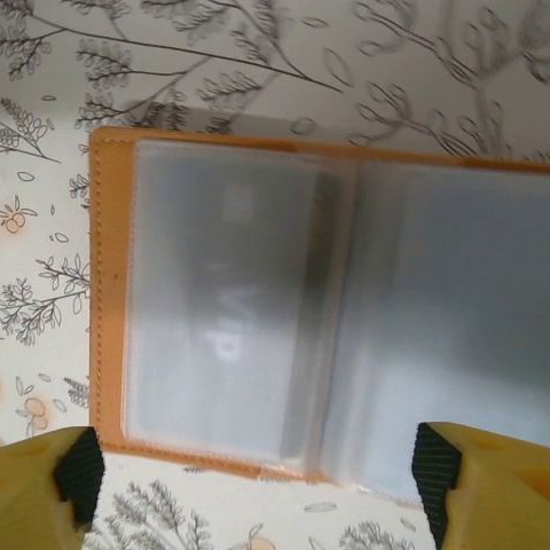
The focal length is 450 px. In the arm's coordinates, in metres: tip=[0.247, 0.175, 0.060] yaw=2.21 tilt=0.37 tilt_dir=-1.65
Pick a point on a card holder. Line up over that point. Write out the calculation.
Card holder: at (342, 309)
Spot straight below the gripper: (293, 374)
Offset right in the image: about 0.014 m
Offset up in the image: about 0.020 m
Image right, in the arm's axes = (cos(yaw), sin(yaw)) = (cos(2.21), sin(2.21)) = (-0.597, 0.803)
Image up, in the arm's axes = (-sin(yaw), cos(yaw)) = (-0.803, -0.597)
Move = offset right * image right + offset up * image up = 0.014 * (-0.597, 0.803) + 0.020 * (-0.803, -0.597) = (-0.024, -0.001) m
New position = tip + move = (0.247, 0.175) + (-0.024, -0.001) = (0.223, 0.174) m
Distance to move = sqrt((-0.024)^2 + (-0.001)^2) = 0.024 m
Lined up already (within 0.02 m)? 0.024 >= 0.02, so no
